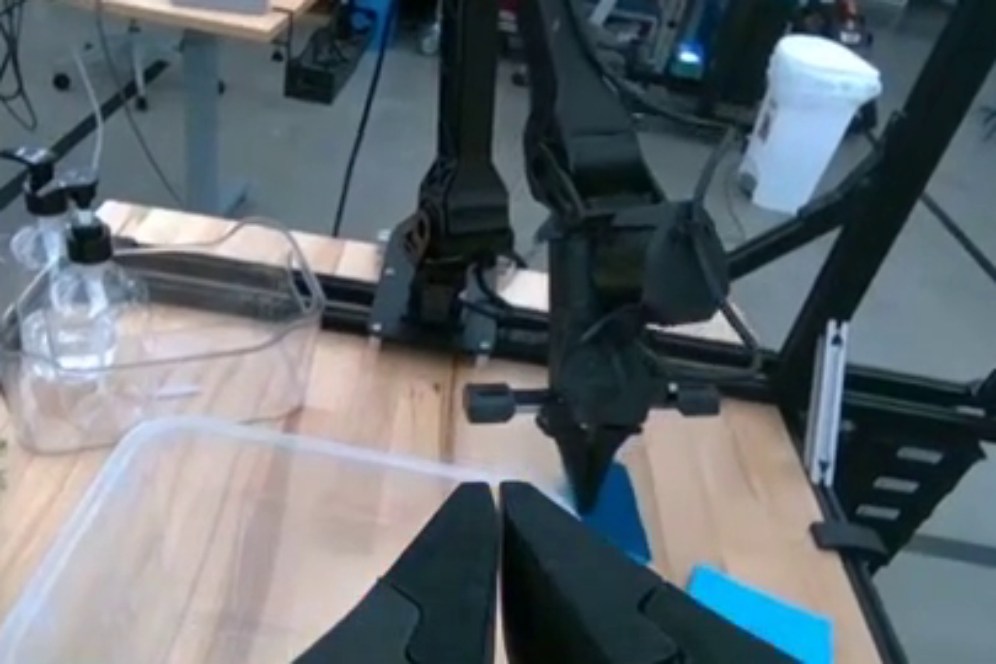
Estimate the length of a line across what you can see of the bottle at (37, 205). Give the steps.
Real size ≈ 9.3 cm
Edges: (31, 149), (44, 267)
Apparent size = √((44 − 31)² + (267 − 149)²) = 119 px
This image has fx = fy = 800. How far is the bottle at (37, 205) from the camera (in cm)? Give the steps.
Distance = focal length × real size / apparent size = 800 × 9.3 / 119 = 62.5 cm
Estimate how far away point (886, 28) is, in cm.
420.8
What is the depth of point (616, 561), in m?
0.080
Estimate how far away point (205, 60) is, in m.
2.348
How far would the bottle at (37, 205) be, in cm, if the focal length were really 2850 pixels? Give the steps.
Distance = focal length × real size / apparent size = 2850 × 9.3 / 119 = 222.7 cm
